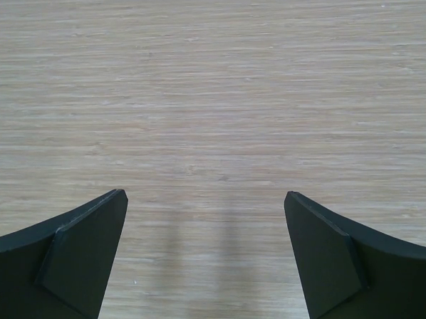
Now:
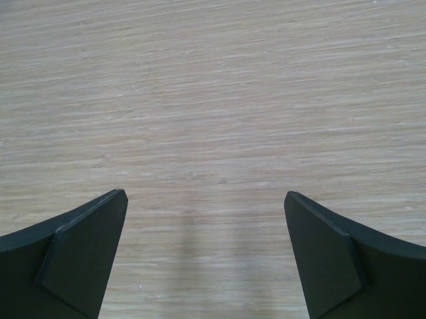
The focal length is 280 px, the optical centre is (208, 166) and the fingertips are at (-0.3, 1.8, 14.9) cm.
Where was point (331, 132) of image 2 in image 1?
[335, 135]
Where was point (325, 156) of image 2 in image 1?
[328, 159]
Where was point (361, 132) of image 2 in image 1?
[364, 137]
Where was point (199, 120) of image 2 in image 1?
[201, 113]
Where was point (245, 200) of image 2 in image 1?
[246, 198]
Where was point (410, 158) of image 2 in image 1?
[410, 167]
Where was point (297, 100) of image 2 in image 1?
[302, 100]
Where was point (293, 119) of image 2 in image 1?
[298, 119]
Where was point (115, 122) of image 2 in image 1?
[112, 107]
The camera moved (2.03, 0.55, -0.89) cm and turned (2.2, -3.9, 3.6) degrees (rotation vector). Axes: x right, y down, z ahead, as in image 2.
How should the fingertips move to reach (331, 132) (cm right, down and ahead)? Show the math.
In image 1: (335, 135)
Lens distortion: small
Without the rotation = (335, 135) rotated by (-2.2, 3.9, -3.6) degrees = (356, 136)
Disparity in x = 356 - 331 = 25 px
Pixels from centre = 356 - 208 = 148 px
Depth = (focal length · move right - pixels from centre · move ahead) / disparity = (280 · 2.03 - 148 · (-0.89)) / 25 = (568.4 - (-131.72)) / 25 = 700.12 / 25 = 28.0 cm
Right of the camera = (x - centre x) · depth / focal length = (331 - 208) · 28.0 / 280 = 12.3 cm
Down from the camera = (y - centre y) · depth / focal length = (132 - 166) · 28.0 / 280 = -3.4 cm
Offset = (right, down, depth) - fingertips = (12.3, -3.4, 28.0) - (-0.3, 1.8, 14.9) = (12.6, -5.2, 13.1) cm
Between the fingers? no
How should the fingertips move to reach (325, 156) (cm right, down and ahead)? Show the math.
In image 1: (328, 159)
Lens distortion: small
Without the rotation = (328, 159) rotated by (-2.2, 3.9, -3.6) degrees = (351, 161)
Disparity in x = 351 - 325 = 26 px
Pixels from centre = 351 - 208 = 143 px
Depth = (focal length · move right - pixels from centre · move ahead) / disparity = (280 · 2.03 - 143 · (-0.89)) / 26 = (568.4 - (-127.27)) / 26 = 695.67 / 26 = 26.8 cm
Right of the camera ≈ 11.3 cm
Down from the camera ≈ -1.0 cm
Offset = (right, down, depth) - fingertips = (11.3, -1.0, 26.8) - (-0.3, 1.8, 14.9) = (11.6, -2.8, 11.9) cm
Between the fingers? no
